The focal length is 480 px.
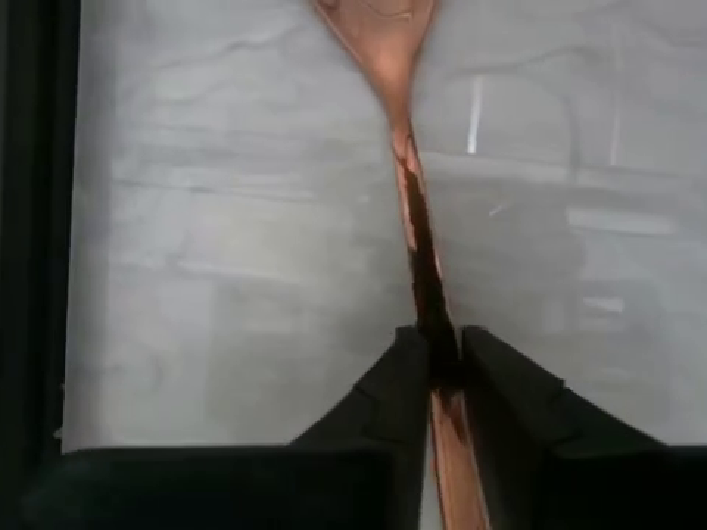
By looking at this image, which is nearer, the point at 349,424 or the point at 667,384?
the point at 349,424

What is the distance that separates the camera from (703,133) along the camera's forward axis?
10.3cm

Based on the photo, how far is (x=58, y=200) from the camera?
11.5cm

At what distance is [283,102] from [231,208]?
0.027 metres

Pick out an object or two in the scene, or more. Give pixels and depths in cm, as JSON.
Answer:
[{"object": "copper spoon", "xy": [398, 133], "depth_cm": 10.8}]

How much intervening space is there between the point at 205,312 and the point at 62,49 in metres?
0.066

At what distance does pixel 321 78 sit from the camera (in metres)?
0.111

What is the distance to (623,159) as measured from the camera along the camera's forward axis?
105 millimetres

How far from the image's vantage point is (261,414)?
118 mm

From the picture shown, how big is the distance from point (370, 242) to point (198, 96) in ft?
0.171

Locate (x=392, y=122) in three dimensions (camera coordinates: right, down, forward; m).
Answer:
(0.009, -0.032, 0.109)

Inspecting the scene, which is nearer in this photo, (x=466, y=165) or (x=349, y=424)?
(x=349, y=424)

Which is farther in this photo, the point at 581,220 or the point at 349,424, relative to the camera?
the point at 581,220

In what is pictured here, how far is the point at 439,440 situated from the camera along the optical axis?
11.0 centimetres

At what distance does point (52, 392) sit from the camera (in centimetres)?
11.9

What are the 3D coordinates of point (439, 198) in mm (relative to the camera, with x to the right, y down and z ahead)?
(20, -15, 109)

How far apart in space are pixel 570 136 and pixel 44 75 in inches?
4.65

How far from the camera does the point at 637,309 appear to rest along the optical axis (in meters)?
0.107
